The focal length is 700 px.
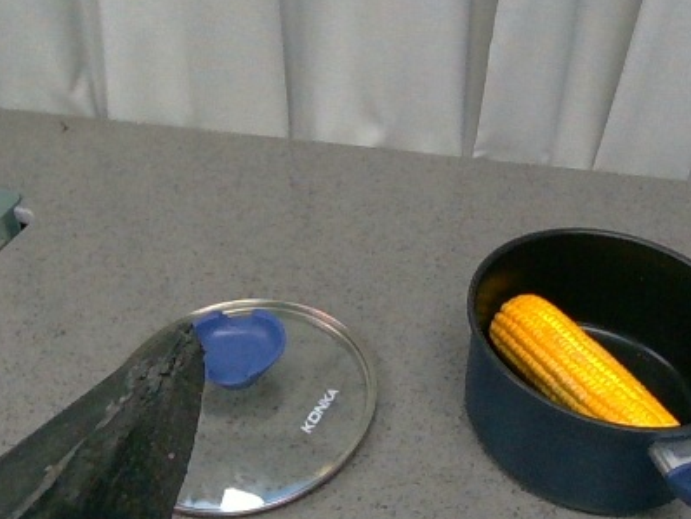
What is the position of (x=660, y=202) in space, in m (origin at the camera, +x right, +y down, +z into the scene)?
(0.308, -0.056, 0.646)

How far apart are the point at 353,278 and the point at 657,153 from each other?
0.347m

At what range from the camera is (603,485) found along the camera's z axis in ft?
1.188

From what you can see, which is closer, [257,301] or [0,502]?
[0,502]

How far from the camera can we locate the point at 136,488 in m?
0.085

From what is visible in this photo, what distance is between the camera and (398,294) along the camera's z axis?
539 millimetres

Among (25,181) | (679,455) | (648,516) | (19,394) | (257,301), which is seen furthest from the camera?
(25,181)

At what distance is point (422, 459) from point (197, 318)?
19.0 centimetres

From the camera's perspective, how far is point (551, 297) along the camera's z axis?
479 millimetres

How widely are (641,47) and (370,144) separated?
0.287 meters

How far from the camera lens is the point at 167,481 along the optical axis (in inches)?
3.62

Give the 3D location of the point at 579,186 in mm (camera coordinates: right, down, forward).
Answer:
(232, -72, 665)

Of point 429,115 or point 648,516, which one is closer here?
point 648,516

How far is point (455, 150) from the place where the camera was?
708mm

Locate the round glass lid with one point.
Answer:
(271, 403)

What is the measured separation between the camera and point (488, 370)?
381 mm

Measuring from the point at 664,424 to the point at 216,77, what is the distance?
1.783 ft

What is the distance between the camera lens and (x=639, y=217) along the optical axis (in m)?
0.624
